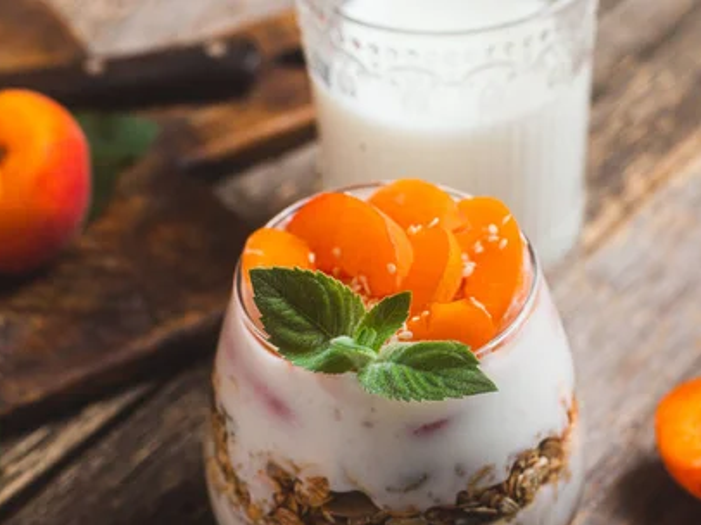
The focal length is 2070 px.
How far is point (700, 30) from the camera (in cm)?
72.5
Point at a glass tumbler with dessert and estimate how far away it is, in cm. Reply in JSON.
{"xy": [394, 408], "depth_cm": 46.8}
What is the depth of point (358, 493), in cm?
48.1
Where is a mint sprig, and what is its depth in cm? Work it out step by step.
Location: (359, 339)
Edge pixels: (251, 282), (492, 391)
Span in the image = √((492 - 251)² + (391 - 282)²) = 265 px
Actual span ≈ 5.9 cm
Distance = focal length × actual span / span in the image = 2070 × 5.9 / 265 = 46.1 cm
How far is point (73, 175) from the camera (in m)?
0.630
